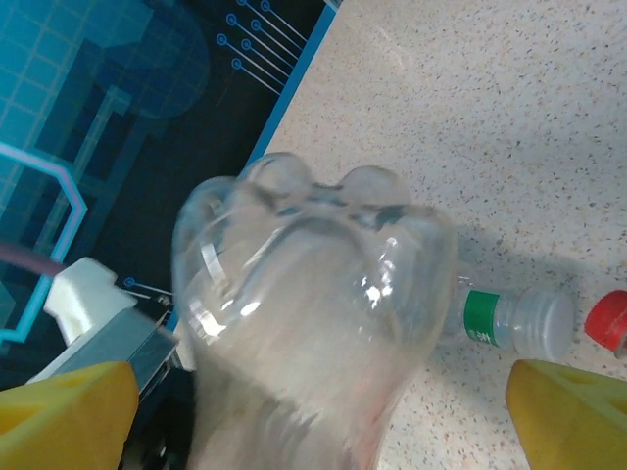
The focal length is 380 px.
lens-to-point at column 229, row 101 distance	66.9cm.
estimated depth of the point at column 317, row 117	55.9cm.
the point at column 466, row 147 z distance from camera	34.1cm.
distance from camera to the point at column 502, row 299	22.4cm.
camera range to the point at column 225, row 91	66.1cm.
